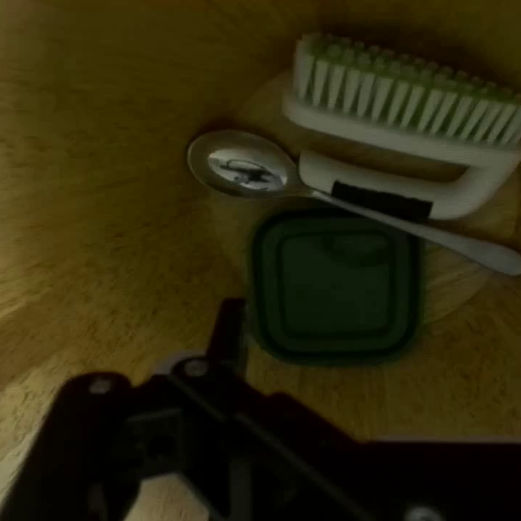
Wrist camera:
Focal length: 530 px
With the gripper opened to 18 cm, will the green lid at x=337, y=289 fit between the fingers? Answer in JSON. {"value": true}
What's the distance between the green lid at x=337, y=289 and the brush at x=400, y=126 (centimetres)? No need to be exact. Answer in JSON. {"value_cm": 9}
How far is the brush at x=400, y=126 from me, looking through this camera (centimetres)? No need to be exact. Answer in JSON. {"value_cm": 22}
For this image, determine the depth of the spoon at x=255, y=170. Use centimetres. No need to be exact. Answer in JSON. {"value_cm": 26}
